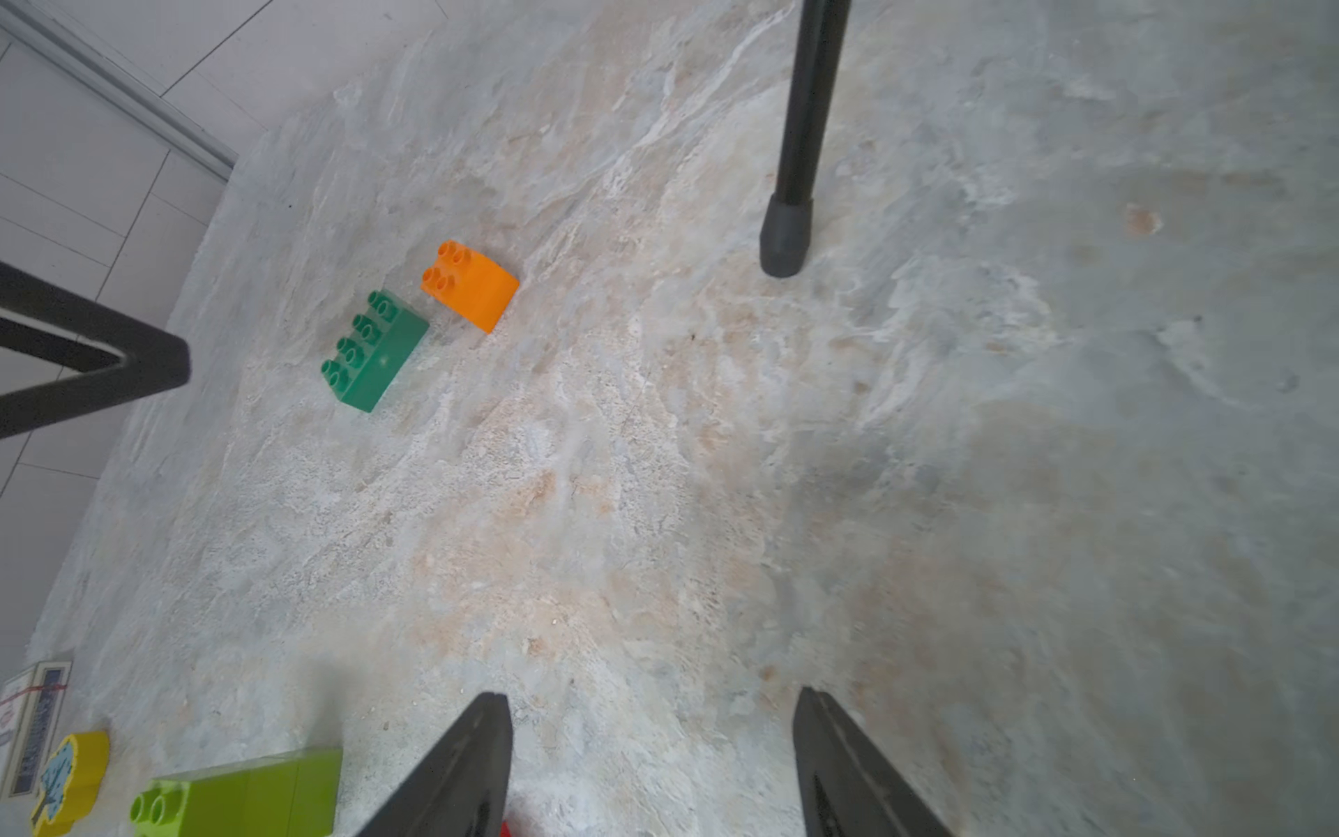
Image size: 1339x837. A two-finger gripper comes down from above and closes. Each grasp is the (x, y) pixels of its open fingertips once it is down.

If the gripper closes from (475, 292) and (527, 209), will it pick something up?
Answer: No

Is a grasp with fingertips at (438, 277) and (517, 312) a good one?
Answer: Yes

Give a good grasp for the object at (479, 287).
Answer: [[451, 333], [501, 249]]

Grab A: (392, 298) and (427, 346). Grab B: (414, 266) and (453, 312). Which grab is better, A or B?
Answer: A

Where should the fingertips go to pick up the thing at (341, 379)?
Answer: [[352, 429], [415, 288]]

